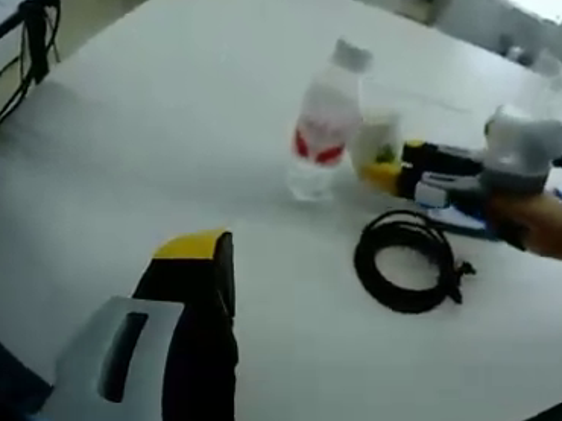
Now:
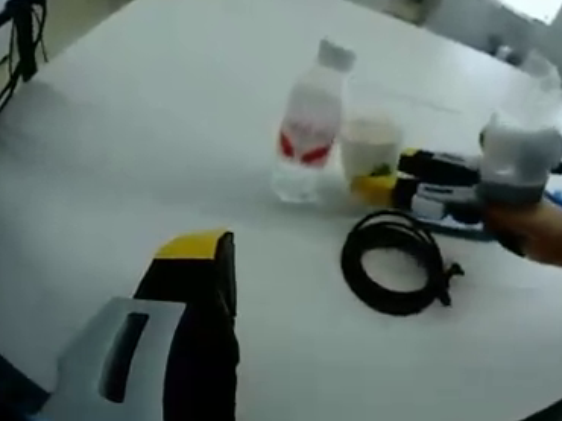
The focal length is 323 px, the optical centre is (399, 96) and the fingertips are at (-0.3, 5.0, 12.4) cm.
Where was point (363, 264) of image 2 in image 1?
[376, 263]
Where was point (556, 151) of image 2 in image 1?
[559, 142]
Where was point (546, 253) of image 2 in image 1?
[547, 245]
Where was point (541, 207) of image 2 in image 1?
[543, 198]
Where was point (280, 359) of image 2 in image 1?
[284, 357]
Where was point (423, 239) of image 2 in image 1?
[435, 238]
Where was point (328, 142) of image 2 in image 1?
[343, 141]
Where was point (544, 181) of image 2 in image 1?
[546, 172]
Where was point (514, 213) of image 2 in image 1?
[515, 202]
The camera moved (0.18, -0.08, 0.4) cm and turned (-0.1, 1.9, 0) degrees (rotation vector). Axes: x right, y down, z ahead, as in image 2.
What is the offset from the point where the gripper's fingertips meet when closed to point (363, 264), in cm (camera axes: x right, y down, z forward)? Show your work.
In image 1: (376, 263)
Lens distortion: too large to triangulate
Estimated depth ≈ 28.3 cm
Right of the camera ≈ -3.5 cm
Down from the camera ≈ 16.3 cm
Offset = (right, down, depth) - fingertips = (-3.5, 16.3, 28.3) - (-0.3, 5.0, 12.4) = (-3.2, 11.3, 15.9) cm
Between the fingers? no
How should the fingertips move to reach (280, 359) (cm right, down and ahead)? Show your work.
In image 1: (284, 357)
Lens distortion: too large to triangulate
Estimated depth ≈ 16.9 cm
Right of the camera ≈ -8.9 cm
Down from the camera ≈ 19.6 cm
Offset = (right, down, depth) - fingertips = (-8.9, 19.6, 16.9) - (-0.3, 5.0, 12.4) = (-8.6, 14.6, 4.5) cm
Between the fingers? no
